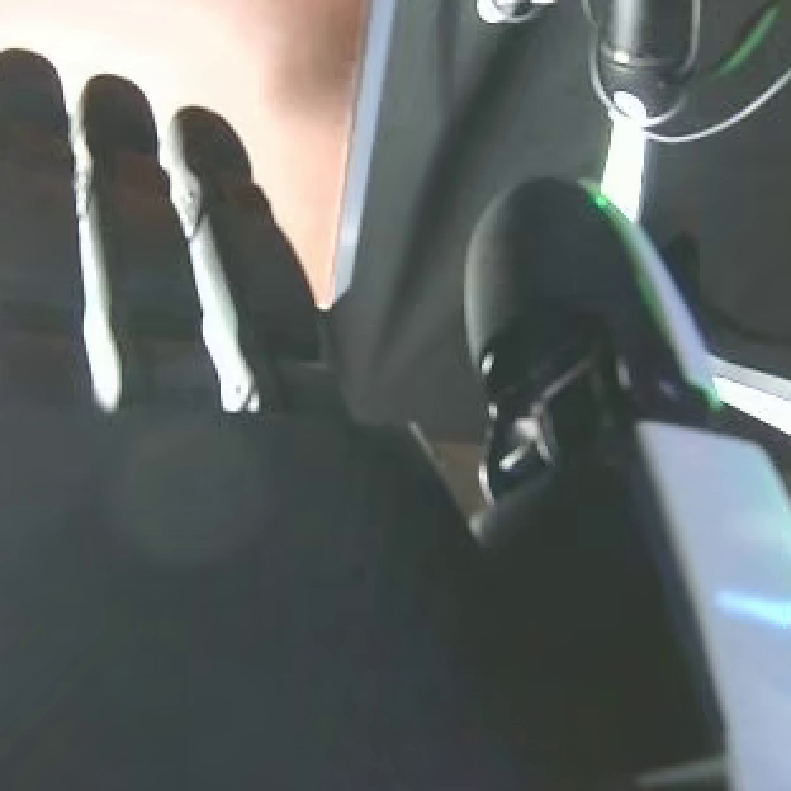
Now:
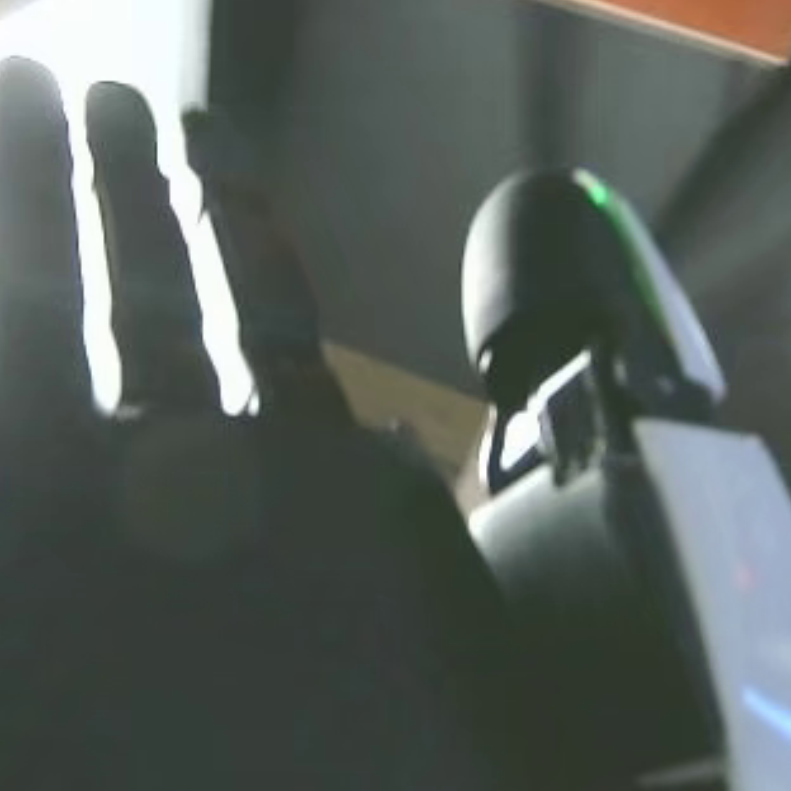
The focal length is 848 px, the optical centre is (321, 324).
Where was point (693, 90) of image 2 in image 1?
[421, 99]
